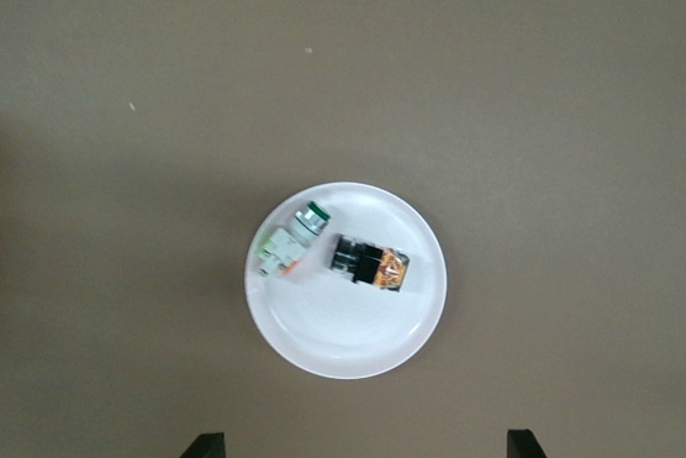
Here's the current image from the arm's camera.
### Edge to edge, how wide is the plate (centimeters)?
18.6 centimetres

